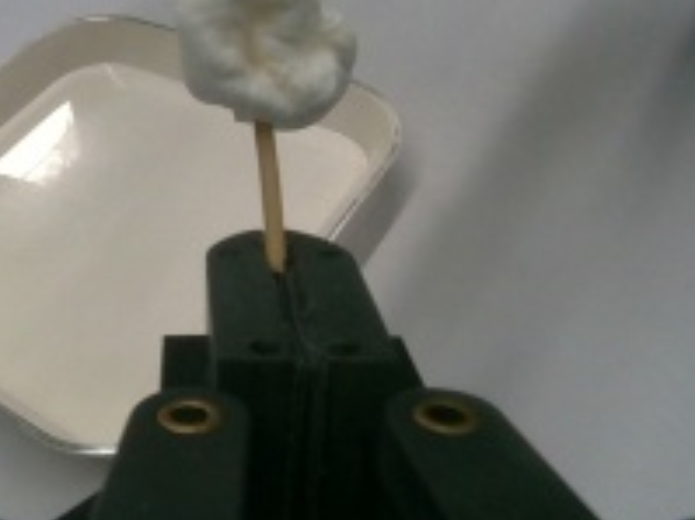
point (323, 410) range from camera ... 8 cm
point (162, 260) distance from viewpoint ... 23 cm
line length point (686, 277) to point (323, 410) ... 17 cm
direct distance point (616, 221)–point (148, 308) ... 14 cm
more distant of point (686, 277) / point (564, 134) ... Point (564, 134)
